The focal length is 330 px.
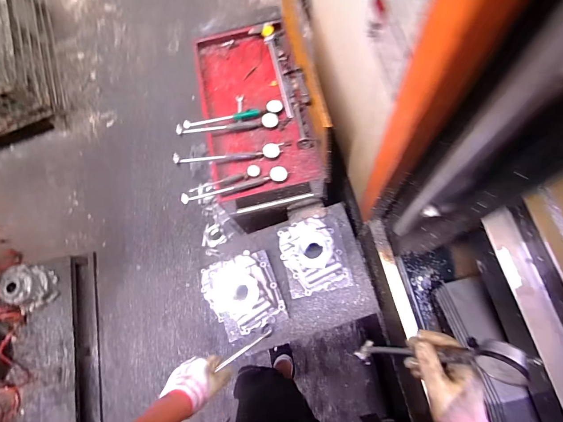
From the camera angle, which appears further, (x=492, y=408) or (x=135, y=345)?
(x=135, y=345)

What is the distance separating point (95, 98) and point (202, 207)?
1.018 m

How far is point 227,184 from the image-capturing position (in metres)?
1.076

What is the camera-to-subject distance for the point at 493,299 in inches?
36.81

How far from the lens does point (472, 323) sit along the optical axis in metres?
0.994

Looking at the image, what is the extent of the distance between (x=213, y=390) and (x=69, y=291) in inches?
49.84

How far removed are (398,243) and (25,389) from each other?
1642 mm

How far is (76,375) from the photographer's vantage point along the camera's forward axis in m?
1.503

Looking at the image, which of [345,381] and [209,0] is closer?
[345,381]

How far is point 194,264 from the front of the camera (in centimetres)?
174.1

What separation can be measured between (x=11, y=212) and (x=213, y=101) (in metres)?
1.472

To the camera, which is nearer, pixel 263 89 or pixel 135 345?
pixel 263 89

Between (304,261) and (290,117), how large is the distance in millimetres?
520

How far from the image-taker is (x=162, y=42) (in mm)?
2123

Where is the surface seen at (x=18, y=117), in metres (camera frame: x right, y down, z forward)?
(-1.394, -0.501, 1.849)

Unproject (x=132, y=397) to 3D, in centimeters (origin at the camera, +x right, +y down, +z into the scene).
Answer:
(-67.6, 85.3, 155.4)

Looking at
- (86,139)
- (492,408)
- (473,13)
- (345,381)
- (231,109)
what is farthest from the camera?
(86,139)

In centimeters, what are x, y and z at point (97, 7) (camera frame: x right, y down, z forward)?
(-121.5, -135.1, 226.7)

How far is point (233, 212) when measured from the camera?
3.399 ft

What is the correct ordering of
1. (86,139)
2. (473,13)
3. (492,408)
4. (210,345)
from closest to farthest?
(473,13)
(492,408)
(210,345)
(86,139)

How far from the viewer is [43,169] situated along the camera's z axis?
197.2 cm

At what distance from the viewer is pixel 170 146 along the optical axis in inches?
75.93

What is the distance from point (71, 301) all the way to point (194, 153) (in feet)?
3.001
